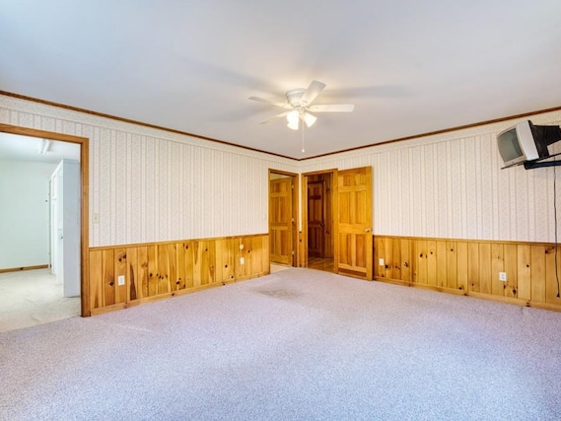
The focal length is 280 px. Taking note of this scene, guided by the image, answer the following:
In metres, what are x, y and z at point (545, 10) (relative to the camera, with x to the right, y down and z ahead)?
(1.61, -1.22, 1.69)

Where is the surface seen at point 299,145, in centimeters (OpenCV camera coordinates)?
(33, -115, 486)

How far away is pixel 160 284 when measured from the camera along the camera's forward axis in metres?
3.80

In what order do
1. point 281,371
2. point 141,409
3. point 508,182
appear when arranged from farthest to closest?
1. point 508,182
2. point 281,371
3. point 141,409

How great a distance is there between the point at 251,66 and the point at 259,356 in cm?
237

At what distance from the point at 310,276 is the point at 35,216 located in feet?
19.9

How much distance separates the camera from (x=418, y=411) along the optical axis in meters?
1.61

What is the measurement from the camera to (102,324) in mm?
2918

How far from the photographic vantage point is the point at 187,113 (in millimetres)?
3335

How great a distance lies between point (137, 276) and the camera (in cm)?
360

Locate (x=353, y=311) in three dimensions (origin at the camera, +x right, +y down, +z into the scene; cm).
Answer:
(86, 118, 325)

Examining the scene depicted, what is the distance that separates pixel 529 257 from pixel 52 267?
7.97 m

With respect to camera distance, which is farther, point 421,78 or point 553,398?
point 421,78

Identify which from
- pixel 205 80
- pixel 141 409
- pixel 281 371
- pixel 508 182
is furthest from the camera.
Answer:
pixel 508 182

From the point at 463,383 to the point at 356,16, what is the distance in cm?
251

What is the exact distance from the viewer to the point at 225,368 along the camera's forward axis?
2.06 meters

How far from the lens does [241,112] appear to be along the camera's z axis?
3.30 meters

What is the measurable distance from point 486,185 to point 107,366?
4702 millimetres

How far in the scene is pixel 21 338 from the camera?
2584 millimetres

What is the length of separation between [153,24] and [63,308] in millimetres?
3577

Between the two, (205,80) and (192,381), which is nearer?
(192,381)

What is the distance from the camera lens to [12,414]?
1594 millimetres

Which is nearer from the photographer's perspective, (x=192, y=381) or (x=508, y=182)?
(x=192, y=381)
